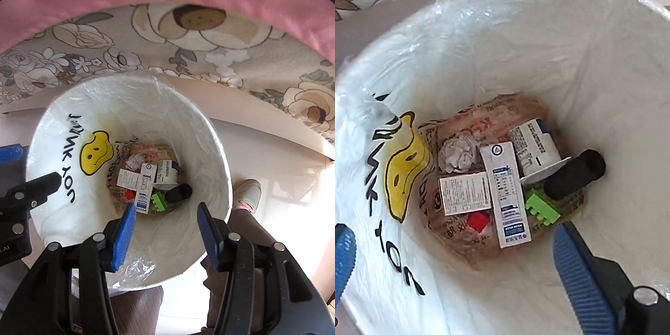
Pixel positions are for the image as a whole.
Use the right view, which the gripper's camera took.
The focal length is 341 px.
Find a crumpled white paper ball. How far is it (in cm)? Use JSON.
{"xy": [458, 152], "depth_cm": 38.7}
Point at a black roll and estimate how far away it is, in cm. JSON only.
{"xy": [575, 173], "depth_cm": 35.7}
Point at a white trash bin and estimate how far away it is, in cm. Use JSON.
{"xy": [647, 84], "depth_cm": 21.5}
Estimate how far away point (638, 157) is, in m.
0.282
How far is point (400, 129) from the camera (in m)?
0.222
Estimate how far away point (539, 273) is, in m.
0.324
